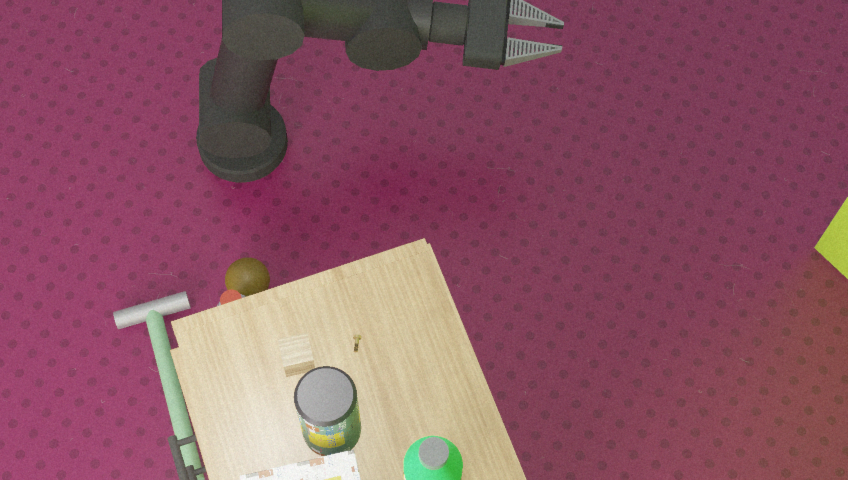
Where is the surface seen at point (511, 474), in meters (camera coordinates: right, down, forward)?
(0.097, 0.259, 1.428)

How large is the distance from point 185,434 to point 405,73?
69.4 cm

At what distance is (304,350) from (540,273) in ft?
2.00

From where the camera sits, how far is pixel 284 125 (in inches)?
80.42

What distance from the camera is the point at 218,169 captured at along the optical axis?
2009mm

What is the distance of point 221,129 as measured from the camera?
1.90 m

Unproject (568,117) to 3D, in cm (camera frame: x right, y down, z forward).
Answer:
(23.4, -19.8, 209.0)

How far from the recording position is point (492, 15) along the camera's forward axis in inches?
72.30

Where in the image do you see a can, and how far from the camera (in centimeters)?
[328, 410], 133.1 centimeters

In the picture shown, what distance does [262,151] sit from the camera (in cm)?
197.2

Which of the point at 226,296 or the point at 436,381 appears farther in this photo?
the point at 226,296

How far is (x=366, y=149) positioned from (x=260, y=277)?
0.30 m

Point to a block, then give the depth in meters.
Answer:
(296, 354), 1.450 meters

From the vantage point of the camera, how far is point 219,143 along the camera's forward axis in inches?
76.39

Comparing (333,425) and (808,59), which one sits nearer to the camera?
(333,425)

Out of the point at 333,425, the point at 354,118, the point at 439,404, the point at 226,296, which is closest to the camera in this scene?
the point at 333,425

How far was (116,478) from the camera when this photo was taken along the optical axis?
183.0 cm

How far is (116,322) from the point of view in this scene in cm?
190.6

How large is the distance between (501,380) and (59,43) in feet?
3.05
